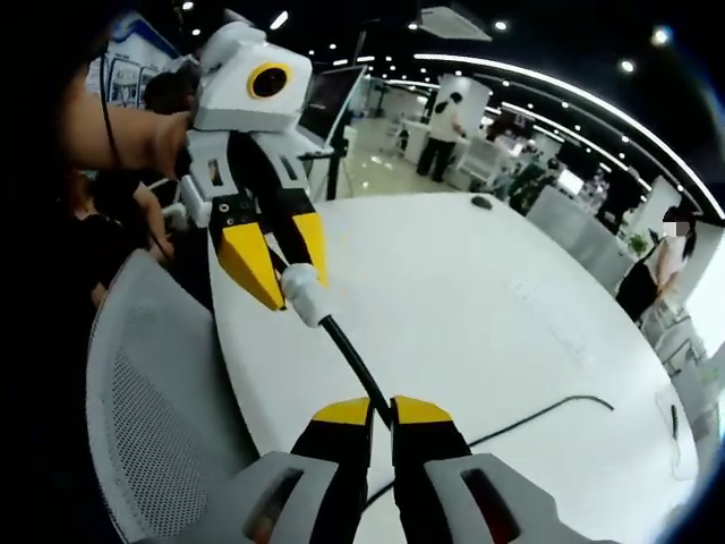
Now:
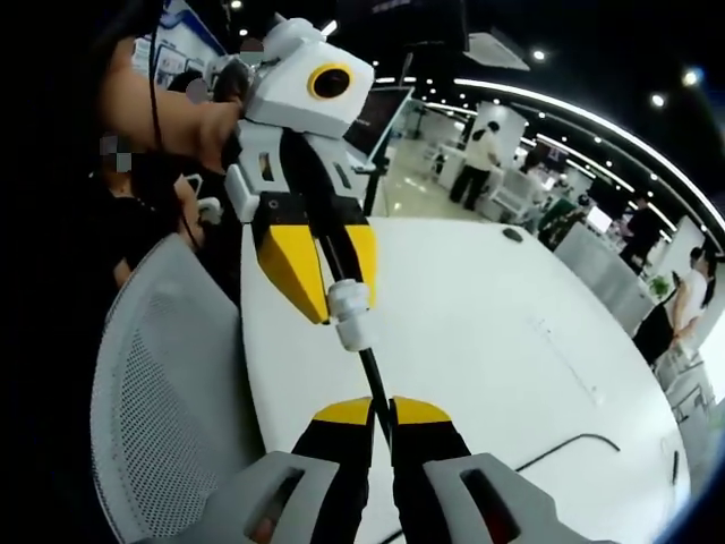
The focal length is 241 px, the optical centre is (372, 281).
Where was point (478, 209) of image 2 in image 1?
[446, 180]
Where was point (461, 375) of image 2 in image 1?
[439, 348]
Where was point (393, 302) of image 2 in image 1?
[363, 282]
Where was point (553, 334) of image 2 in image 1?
[531, 298]
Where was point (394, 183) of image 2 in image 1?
[360, 162]
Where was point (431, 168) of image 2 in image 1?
[395, 144]
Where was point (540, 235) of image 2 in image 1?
[511, 200]
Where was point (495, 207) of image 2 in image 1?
[463, 177]
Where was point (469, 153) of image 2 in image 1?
[433, 126]
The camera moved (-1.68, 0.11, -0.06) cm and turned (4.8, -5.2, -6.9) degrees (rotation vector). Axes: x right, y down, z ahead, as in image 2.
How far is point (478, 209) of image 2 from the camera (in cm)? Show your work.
In image 1: (446, 180)
Lens distortion: too large to triangulate
Depth ≈ 324.7 cm
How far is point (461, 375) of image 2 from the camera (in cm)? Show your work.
In image 1: (439, 348)
Lens distortion: too large to triangulate
Depth ≈ 33.1 cm
